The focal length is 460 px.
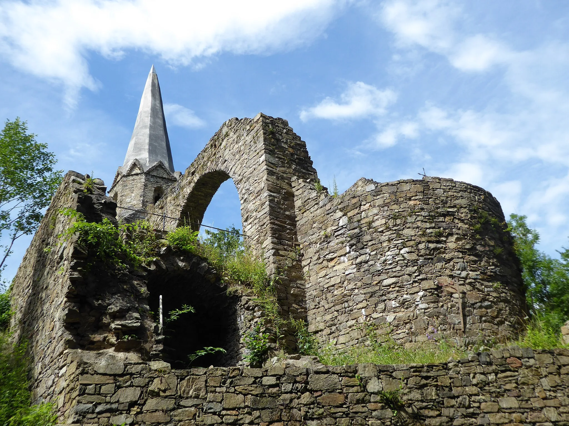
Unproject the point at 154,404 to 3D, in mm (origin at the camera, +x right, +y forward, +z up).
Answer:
(-1529, 5371, -2249)

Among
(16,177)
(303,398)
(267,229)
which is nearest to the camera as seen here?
(303,398)

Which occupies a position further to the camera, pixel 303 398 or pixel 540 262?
pixel 540 262

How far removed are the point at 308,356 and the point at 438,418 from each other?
2142 millimetres

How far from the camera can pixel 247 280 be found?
896 centimetres

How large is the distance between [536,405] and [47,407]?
20.4 feet

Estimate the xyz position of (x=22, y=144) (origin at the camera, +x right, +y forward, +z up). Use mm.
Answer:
(-9197, 16109, 2408)

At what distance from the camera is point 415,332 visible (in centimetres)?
725

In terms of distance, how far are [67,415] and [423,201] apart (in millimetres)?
6383

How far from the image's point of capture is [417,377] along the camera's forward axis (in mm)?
6090

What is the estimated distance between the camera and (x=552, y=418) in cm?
578

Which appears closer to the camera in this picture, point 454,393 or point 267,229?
point 454,393

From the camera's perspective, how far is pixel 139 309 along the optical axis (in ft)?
23.0

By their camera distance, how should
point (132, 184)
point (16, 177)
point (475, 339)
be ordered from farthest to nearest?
point (132, 184) > point (16, 177) > point (475, 339)

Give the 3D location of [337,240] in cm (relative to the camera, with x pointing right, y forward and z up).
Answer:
(103, 884, -52)

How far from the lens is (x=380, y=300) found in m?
7.79

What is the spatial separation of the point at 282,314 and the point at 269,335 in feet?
2.15

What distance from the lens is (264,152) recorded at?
409 inches

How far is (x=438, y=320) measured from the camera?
7230 millimetres

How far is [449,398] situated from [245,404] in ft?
8.69

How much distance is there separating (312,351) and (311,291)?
1.21 metres

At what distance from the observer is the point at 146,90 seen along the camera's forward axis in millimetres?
29891

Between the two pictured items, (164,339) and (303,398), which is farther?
(164,339)
